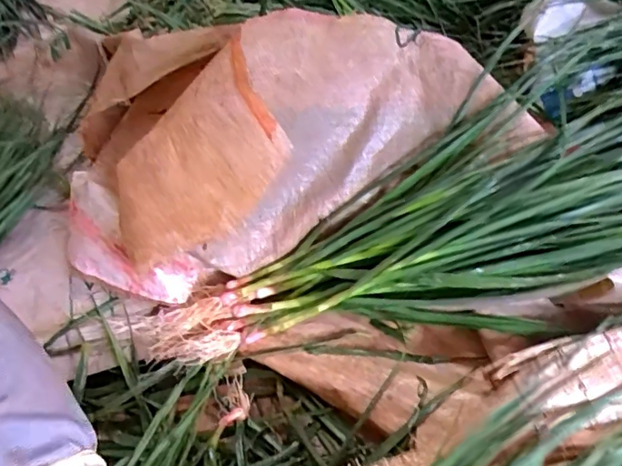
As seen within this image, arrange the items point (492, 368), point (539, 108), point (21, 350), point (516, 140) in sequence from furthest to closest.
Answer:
point (539, 108)
point (516, 140)
point (492, 368)
point (21, 350)

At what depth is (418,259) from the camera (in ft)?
1.972

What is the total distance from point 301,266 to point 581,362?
0.327m

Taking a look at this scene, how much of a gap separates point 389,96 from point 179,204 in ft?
1.015

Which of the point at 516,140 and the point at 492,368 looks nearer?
the point at 492,368

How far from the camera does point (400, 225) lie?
63.4cm

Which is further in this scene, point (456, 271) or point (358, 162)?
point (358, 162)

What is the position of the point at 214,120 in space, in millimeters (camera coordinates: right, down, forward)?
(-83, -98, 474)

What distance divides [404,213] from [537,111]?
0.407 metres

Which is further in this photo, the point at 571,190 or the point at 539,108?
the point at 539,108

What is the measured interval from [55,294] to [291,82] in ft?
1.248

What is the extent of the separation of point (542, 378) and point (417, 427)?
14.0 cm

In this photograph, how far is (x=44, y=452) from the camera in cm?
28.6

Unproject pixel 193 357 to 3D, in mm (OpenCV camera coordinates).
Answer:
(-129, 139, 611)

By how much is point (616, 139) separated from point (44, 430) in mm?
644

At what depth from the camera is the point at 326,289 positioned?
0.635 meters

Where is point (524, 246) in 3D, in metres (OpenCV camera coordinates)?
(0.240, 0.015, 0.591)

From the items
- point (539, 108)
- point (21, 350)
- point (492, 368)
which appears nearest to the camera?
point (21, 350)

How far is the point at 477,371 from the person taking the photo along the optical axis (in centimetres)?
60.1

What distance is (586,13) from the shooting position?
0.922 metres

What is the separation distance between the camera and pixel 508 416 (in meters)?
0.513

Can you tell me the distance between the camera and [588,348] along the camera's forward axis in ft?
1.859

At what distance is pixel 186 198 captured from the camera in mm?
522
